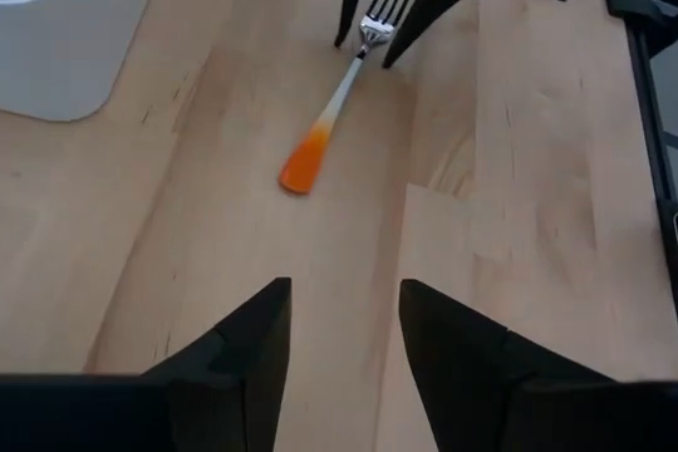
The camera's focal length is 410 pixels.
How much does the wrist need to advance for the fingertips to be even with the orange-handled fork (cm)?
Around 23.2 cm forward.

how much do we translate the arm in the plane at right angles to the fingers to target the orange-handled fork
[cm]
Slide 3.7 cm right and 9.7 cm up.

